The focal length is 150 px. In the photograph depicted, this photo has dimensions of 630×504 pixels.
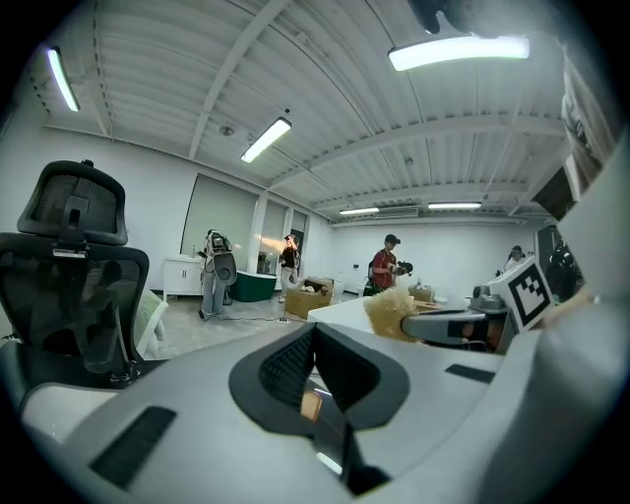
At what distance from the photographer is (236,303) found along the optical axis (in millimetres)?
2665

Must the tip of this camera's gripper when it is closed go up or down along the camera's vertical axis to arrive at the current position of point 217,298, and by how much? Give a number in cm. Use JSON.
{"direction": "down", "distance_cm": 69.6}

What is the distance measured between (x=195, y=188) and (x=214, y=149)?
0.920m

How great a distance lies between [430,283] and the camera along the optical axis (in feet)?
10.939

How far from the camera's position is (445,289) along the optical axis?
10.041 feet

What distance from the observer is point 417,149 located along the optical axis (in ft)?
5.707

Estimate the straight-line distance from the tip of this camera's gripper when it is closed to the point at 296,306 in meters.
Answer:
2.684

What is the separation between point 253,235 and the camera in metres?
3.549

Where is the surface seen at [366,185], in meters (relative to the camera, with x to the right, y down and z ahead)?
(1.241, -1.510, 3.167)

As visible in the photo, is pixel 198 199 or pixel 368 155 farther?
pixel 198 199

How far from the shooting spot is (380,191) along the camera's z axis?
331.3 cm

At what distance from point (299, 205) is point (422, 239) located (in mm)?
3850

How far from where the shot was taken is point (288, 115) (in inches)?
61.64

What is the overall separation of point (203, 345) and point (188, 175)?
10.214 ft

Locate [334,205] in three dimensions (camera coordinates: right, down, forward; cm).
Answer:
(61.5, -132.9, 421.1)

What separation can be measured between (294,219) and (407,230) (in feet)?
11.415

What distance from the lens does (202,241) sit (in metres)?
2.736

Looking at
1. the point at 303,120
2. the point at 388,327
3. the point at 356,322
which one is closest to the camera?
the point at 388,327

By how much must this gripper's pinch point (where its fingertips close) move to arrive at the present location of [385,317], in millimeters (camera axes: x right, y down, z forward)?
(90, 38, 70)

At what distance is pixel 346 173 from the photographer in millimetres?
2842

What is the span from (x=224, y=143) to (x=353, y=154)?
224.9cm

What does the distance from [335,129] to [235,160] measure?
7.029ft

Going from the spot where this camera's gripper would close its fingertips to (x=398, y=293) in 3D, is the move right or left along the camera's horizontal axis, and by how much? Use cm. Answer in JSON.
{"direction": "right", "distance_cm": 10.7}

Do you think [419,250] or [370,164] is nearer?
[370,164]

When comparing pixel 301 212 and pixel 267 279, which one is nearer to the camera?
pixel 267 279

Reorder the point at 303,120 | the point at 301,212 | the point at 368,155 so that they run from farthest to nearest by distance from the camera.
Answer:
1. the point at 301,212
2. the point at 368,155
3. the point at 303,120

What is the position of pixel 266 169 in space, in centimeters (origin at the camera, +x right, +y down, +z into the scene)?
(-104.6, -180.5, 299.0)
